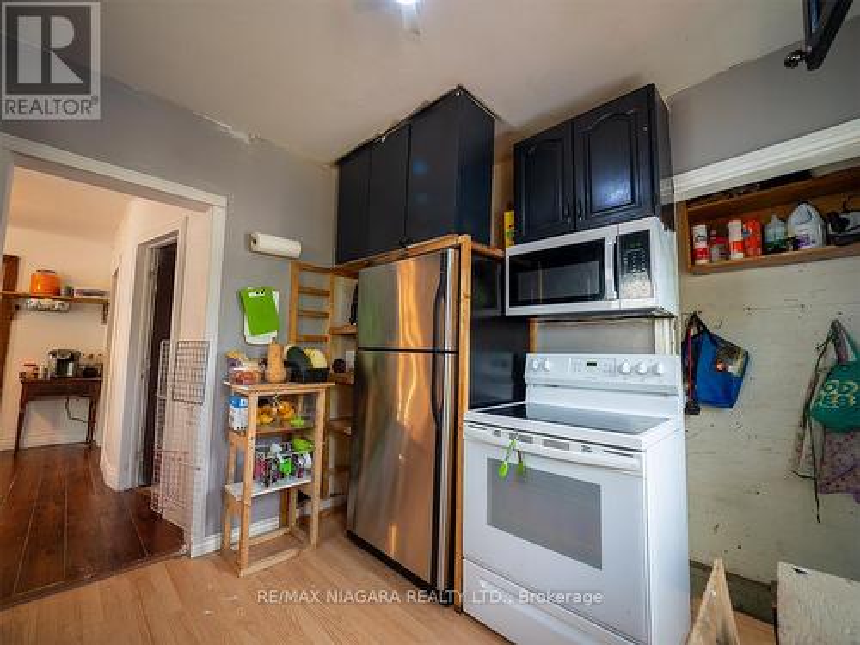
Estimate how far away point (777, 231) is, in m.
1.687
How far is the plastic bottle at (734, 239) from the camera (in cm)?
175.4
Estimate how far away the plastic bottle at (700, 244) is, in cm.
184.1
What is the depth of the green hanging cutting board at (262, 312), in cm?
226.4
